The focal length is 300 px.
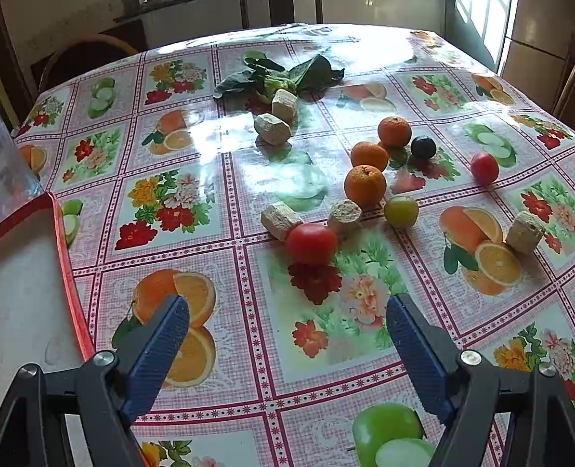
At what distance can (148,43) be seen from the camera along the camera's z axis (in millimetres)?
1230

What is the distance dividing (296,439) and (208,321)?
95 millimetres

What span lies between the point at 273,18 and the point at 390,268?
143.0cm

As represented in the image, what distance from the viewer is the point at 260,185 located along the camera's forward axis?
0.266 m

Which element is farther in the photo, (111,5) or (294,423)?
(111,5)

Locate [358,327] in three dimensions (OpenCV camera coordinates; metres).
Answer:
(0.045, 0.060, 0.180)

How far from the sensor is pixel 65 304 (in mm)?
191

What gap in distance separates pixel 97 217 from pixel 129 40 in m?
1.537

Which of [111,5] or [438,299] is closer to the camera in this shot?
[438,299]

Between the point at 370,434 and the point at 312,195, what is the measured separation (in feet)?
0.632

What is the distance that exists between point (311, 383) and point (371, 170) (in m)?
0.166

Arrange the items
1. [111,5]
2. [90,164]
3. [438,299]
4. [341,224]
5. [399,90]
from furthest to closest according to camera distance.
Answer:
[111,5] > [399,90] > [90,164] > [341,224] > [438,299]

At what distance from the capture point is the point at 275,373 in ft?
0.538

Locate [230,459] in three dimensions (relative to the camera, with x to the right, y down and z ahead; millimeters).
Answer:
(-32, 129, 130)

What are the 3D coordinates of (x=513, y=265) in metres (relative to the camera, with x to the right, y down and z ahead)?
(0.189, 0.030, 0.194)

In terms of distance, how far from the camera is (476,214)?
231 mm

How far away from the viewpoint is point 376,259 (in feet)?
0.691

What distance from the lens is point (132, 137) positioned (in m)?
0.333

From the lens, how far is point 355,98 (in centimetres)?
35.7

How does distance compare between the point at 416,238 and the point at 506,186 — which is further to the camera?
the point at 506,186

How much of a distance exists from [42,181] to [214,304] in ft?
1.082

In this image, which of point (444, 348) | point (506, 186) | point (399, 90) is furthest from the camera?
point (399, 90)

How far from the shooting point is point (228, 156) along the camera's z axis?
0.295 metres
